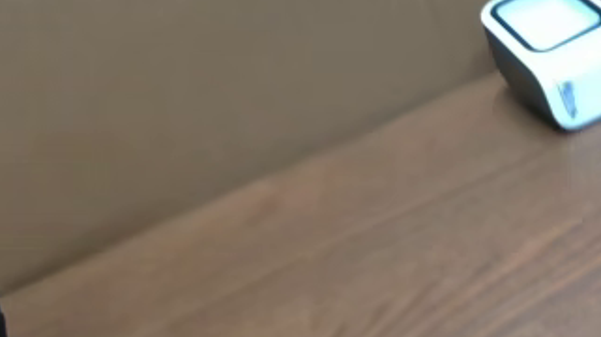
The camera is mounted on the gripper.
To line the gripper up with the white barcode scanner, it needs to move 0.201 m right.
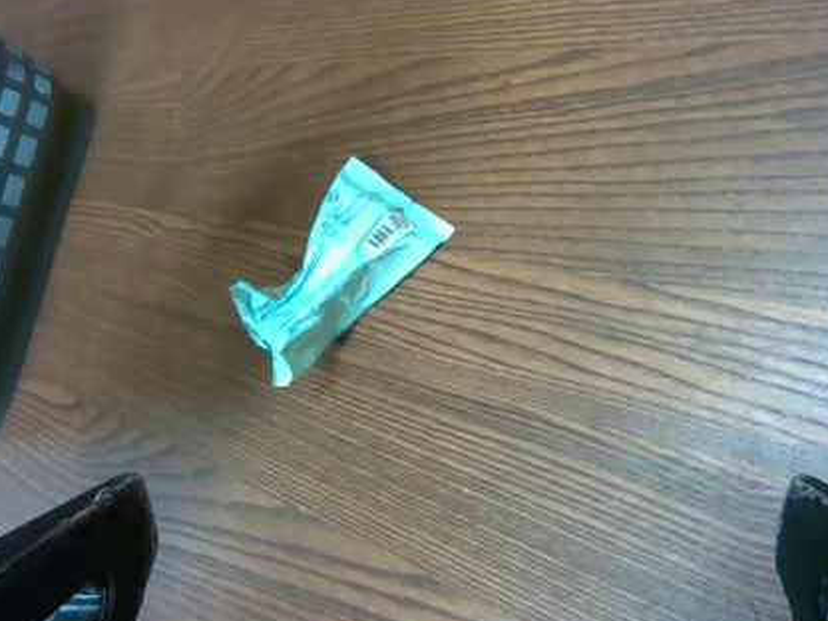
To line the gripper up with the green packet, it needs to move 0.048 m left.
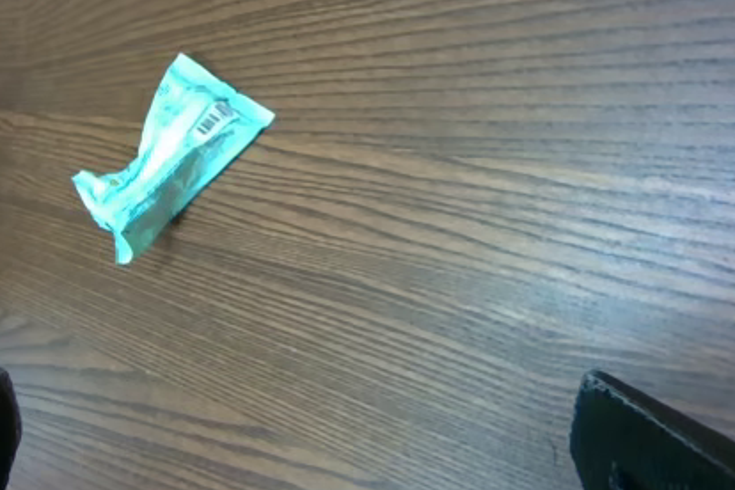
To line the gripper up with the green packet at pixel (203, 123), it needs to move 0.054 m left.
